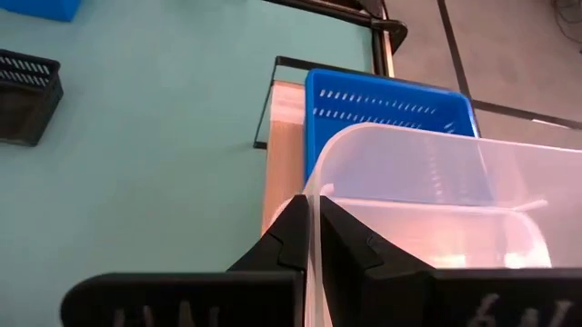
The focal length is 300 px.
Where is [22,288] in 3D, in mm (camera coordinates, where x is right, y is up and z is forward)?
(-284, -133, 314)

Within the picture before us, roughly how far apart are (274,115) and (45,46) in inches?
15.31

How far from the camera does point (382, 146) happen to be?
0.144 metres

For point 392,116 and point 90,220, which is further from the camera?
point 90,220

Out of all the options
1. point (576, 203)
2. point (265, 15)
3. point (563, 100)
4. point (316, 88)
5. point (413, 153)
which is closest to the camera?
point (413, 153)

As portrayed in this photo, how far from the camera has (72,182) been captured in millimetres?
367

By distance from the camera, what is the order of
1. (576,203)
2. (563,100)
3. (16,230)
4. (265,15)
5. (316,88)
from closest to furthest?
(576,203) < (316,88) < (16,230) < (265,15) < (563,100)

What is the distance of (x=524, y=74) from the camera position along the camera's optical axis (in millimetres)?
2052

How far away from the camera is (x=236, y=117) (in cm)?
46.1

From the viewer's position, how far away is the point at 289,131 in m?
0.297

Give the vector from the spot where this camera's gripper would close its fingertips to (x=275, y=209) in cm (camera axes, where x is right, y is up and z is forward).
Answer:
(-2.3, -2.2, 15.6)

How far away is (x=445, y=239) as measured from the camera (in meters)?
0.171

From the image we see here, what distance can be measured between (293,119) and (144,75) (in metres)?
0.286

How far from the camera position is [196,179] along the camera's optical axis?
407 millimetres

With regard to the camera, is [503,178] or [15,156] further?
[15,156]

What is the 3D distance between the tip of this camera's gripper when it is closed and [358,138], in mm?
47

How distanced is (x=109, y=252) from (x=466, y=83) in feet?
6.967

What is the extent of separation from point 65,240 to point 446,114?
435 mm

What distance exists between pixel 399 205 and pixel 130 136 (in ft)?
1.231

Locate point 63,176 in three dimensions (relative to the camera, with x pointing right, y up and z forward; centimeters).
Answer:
(-28.2, -1.6, 36.7)

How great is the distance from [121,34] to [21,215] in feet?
0.989

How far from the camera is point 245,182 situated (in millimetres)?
422

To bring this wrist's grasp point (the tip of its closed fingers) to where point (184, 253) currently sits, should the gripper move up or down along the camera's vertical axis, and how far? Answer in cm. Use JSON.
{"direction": "down", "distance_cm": 9.2}

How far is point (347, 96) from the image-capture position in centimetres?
26.6

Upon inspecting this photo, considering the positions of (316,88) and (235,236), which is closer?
(316,88)

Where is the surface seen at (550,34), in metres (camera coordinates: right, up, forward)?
(2.108, 1.048, 2.364)

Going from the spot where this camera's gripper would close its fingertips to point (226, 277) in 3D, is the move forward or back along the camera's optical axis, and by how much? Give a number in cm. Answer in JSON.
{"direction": "back", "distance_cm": 7.4}
